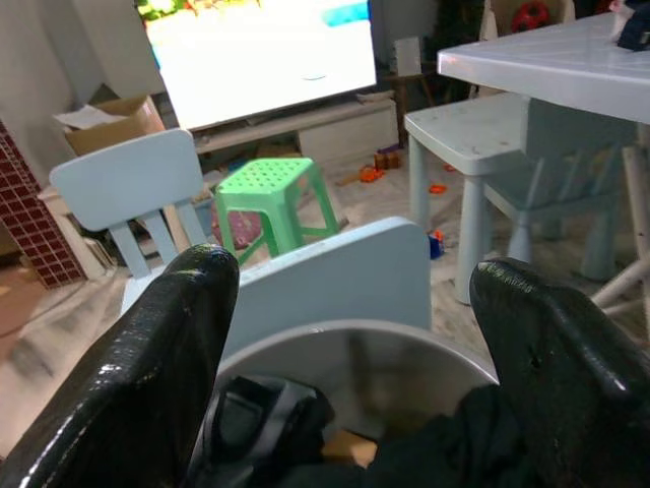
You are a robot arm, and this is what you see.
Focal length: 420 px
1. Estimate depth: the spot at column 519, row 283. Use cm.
8.3 centimeters
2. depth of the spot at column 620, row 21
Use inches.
26.8 inches
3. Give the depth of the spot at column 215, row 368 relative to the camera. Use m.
0.087 meters
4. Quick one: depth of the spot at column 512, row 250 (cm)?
117.8 centimeters
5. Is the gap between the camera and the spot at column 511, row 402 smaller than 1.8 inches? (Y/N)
N
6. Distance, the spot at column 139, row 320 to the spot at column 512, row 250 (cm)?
124.3 centimeters
